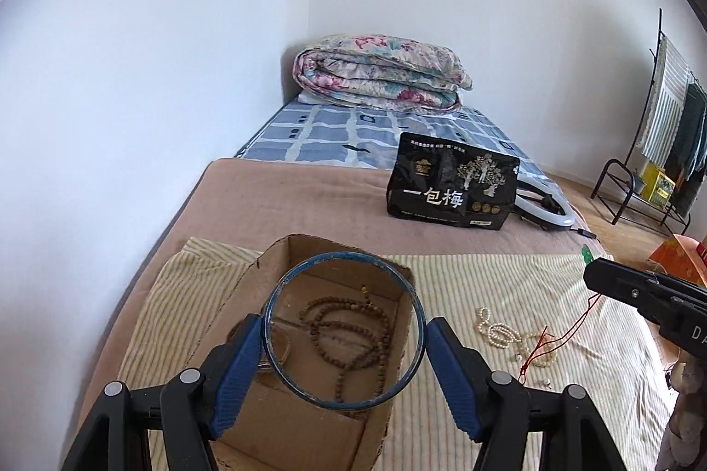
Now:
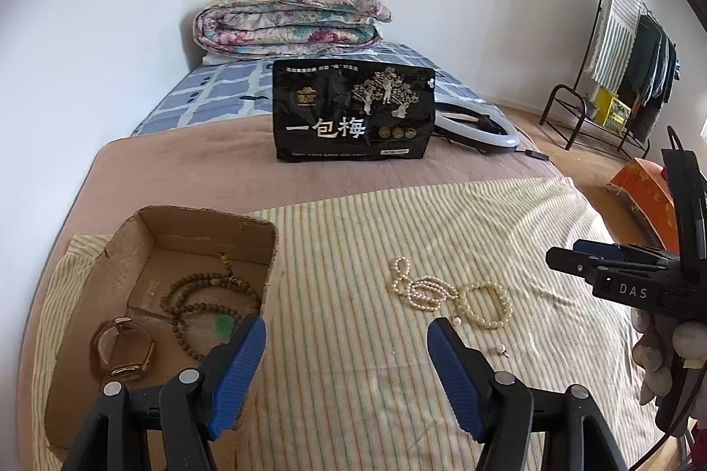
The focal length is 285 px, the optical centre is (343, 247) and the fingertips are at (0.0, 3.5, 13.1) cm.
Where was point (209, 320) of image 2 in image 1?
[344, 334]
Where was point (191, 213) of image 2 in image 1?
[340, 248]
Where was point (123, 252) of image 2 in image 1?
[269, 266]
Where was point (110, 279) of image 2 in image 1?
[254, 286]
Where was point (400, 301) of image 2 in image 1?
[482, 339]
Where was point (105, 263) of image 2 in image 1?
[254, 272]
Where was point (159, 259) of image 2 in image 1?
[293, 278]
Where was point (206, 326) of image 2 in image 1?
[340, 339]
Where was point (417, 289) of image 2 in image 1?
[494, 331]
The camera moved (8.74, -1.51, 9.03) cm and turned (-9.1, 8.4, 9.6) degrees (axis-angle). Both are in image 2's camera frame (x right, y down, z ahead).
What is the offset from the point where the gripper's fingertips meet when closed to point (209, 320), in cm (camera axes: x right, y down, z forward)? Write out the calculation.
Same point in image 1: (344, 334)
Lens distortion: too large to triangulate
Estimated depth ≈ 23.1 cm
Right of the camera ≈ -12.2 cm
Down from the camera ≈ 6.6 cm
Offset = (right, down, depth) − fingertips = (-12.2, 6.6, 23.1) − (0.0, 3.5, 13.1) = (-12.2, 3.1, 10.0) cm
Is that point where the fingertips would close? no
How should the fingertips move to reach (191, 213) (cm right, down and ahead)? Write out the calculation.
Same point in image 1: (340, 248)
Lens distortion: too large to triangulate
Estimated depth ≈ 23.8 cm
Right of the camera ≈ -14.3 cm
Down from the camera ≈ -3.2 cm
Offset = (right, down, depth) − fingertips = (-14.3, -3.2, 23.8) − (0.0, 3.5, 13.1) = (-14.3, -6.7, 10.7) cm
Is that point where the fingertips would close? no
